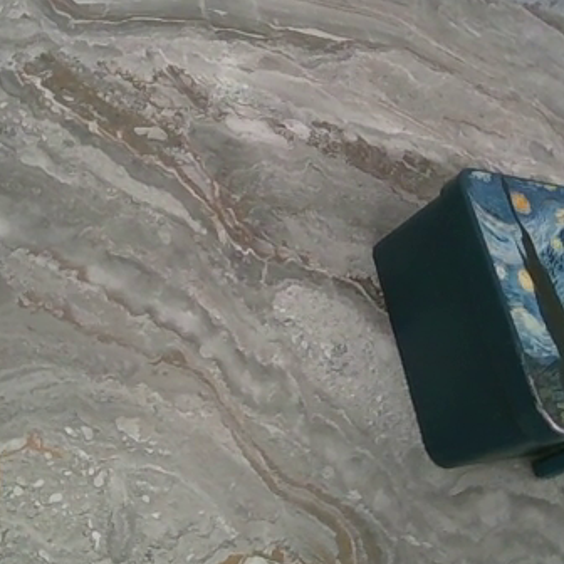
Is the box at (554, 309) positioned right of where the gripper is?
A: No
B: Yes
B

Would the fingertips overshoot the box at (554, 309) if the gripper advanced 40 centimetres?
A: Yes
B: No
A

